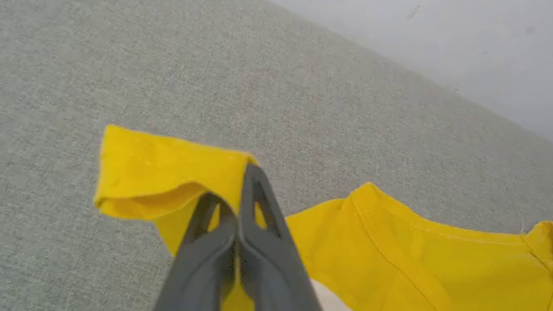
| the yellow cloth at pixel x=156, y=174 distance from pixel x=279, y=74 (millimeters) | 200 |
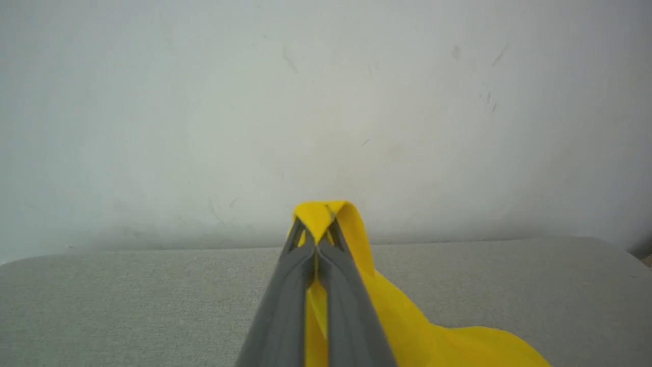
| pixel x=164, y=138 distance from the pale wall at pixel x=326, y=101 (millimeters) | 234 |
